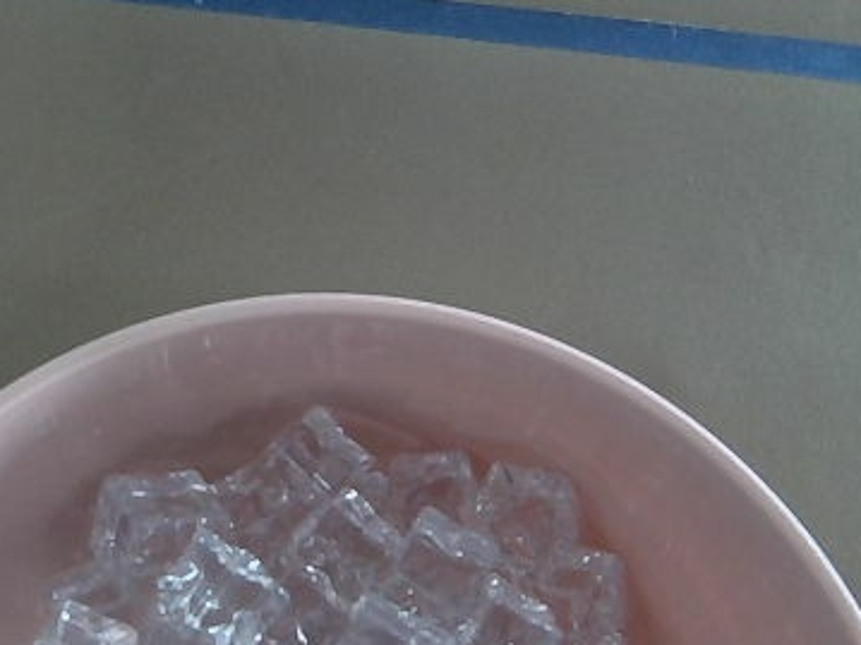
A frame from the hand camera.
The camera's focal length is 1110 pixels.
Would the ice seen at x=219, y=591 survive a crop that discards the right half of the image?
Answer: yes
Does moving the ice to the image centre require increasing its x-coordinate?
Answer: yes
